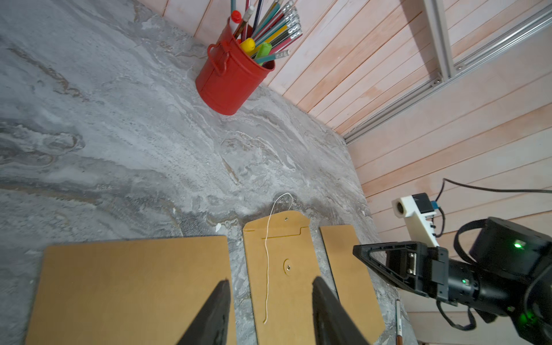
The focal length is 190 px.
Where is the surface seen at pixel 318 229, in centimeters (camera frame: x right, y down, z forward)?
(10.6, 11.2, 43.3)

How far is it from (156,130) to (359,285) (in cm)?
50.2

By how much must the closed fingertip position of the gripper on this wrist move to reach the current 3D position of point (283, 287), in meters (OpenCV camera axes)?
(0.020, 0.113, 0.209)

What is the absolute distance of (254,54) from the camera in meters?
0.293

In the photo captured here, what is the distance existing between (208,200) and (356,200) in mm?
527

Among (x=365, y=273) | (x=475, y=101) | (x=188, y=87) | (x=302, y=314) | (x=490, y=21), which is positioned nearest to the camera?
(x=302, y=314)

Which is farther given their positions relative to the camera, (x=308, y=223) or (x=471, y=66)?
(x=471, y=66)

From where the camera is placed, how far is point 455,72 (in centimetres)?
62.5

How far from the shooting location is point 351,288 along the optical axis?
42.4 centimetres

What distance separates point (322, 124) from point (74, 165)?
0.667m

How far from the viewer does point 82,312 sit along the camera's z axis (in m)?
0.157

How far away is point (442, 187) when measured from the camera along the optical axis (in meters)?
0.624

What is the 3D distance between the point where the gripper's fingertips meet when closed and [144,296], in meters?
0.164

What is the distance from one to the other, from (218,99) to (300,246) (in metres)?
0.294

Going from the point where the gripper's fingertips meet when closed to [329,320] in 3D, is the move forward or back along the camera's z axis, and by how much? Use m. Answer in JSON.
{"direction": "back", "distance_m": 0.027}

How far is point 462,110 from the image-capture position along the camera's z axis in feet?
2.074

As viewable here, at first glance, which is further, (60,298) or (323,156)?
(323,156)

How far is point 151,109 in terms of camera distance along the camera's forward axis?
0.272 meters

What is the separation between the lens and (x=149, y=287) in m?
0.192

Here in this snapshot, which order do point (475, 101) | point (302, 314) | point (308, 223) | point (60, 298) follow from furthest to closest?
1. point (475, 101)
2. point (308, 223)
3. point (302, 314)
4. point (60, 298)

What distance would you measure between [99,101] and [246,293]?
0.290 meters

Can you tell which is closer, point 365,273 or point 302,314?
point 302,314

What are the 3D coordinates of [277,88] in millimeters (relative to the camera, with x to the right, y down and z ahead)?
(20, -257, 600)

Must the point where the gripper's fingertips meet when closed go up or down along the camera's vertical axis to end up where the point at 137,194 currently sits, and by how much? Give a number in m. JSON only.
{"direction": "up", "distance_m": 0.032}

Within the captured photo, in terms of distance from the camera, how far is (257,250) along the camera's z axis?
0.297 metres

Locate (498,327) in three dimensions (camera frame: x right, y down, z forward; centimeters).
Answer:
(61.0, 37.8, 51.4)

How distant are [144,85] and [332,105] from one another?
0.606m
